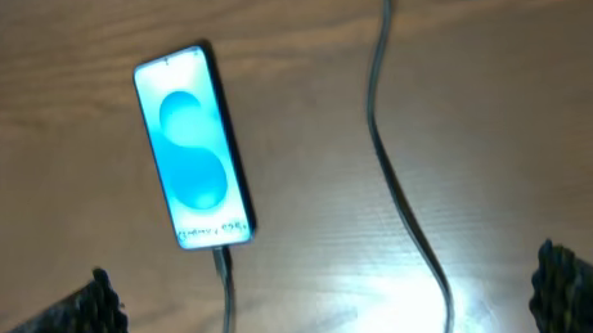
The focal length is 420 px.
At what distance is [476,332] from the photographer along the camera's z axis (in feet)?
0.97

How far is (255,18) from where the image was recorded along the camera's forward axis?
1.016 ft

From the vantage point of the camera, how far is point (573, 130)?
249 mm

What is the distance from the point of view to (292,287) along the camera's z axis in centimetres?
34.2

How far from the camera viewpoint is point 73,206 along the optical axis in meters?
0.41

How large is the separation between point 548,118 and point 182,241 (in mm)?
292

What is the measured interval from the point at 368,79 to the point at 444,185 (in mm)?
90

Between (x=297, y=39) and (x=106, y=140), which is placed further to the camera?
(x=106, y=140)

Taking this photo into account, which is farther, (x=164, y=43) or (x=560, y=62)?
(x=164, y=43)

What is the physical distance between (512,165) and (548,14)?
95mm

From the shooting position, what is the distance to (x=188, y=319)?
15.22 inches

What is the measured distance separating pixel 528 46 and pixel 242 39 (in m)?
0.20

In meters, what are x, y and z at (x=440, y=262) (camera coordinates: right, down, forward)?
(0.102, 0.068, 0.294)

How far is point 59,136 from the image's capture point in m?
0.40

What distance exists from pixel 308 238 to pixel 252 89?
0.404 feet

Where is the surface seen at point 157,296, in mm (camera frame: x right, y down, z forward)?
(-128, 120, 395)

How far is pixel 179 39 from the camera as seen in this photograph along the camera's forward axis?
13.23 inches

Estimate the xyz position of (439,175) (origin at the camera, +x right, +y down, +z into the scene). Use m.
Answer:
(0.098, 0.006, 0.283)

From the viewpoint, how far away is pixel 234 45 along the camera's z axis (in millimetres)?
320

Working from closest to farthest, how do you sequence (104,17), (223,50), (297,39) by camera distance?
(297,39), (223,50), (104,17)

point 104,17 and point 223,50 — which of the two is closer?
point 223,50

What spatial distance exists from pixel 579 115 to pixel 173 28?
29.9 centimetres

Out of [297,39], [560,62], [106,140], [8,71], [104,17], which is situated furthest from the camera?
[8,71]
